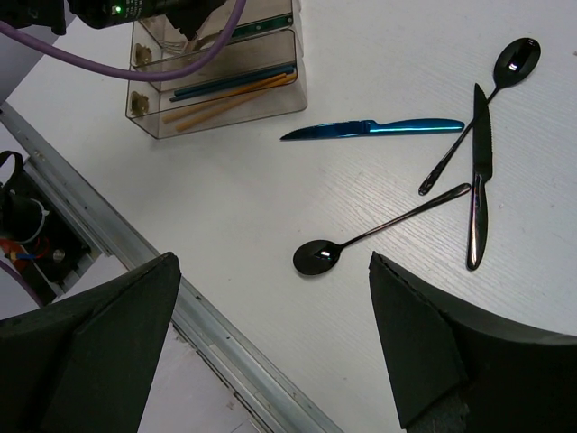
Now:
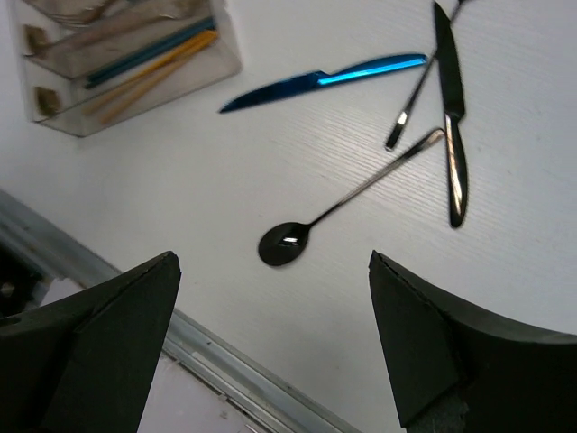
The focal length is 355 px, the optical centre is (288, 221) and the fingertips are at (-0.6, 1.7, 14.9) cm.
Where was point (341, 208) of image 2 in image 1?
[372, 236]
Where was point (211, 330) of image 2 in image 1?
[234, 325]
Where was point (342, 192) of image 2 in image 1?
[375, 223]
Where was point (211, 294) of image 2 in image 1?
[241, 292]
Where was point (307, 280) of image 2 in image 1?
[332, 294]
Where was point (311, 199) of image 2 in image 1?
[347, 224]
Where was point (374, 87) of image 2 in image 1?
[416, 141]
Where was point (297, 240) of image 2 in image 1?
[329, 255]
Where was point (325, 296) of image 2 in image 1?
[346, 311]
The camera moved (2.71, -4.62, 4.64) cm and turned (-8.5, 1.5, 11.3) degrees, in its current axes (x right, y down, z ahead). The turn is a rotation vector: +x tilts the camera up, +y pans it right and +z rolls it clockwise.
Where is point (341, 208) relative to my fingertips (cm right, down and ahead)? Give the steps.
Match in image 1: (372, 236)
Lens distortion: small
Corrected for the turn = (372, 236) rotated by (8.5, -1.5, -11.3) degrees = (359, 168)
Shift in y = 168 - 208 = -40 px
Pixels from centre = 168 - 221 = -53 px
Depth = (focal length * move down - pixels from centre * move ahead) / shift = (355 * (-4.62) - (-53) * 4.64) / (-40) = (-1640.1 - (-245.92)) / (-40) = -1394.18 / (-40) = 34.9 cm
Right of the camera = (x - centre x) * depth / focal length = (341 - 288) * 34.9 / 355 = 5.2 cm
Down from the camera = (y - centre y) * depth / focal length = (208 - 221) * 34.9 / 355 = -1.3 cm
Offset = (right, down, depth) - fingertips = (5.2, -1.3, 34.9) - (-0.6, 1.7, 14.9) = (5.8, -3.0, 20.0) cm
Is that point where the fingertips would close? no
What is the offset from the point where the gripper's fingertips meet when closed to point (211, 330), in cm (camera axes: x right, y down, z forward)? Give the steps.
Match in image 1: (234, 325)
Lens distortion: small
Corrected for the turn = (234, 325) rotated by (8.5, -1.5, -11.3) degrees = (242, 279)
Shift in y = 279 - 330 = -51 px
Pixels from centre = 279 - 221 = 58 px
Depth = (focal length * move down - pixels from centre * move ahead) / shift = (355 * (-4.62) - 58 * 4.64) / (-51) = (-1640.1 - 269.12) / (-51) = -1909.22 / (-51) = 37.4 cm
Right of the camera = (x - centre x) * depth / focal length = (211 - 288) * 37.4 / 355 = -8.1 cm
Down from the camera = (y - centre y) * depth / focal length = (330 - 221) * 37.4 / 355 = 11.5 cm
Offset = (right, down, depth) - fingertips = (-8.1, 11.5, 37.4) - (-0.6, 1.7, 14.9) = (-7.5, 9.8, 22.5) cm
Is that point where the fingertips would close? no
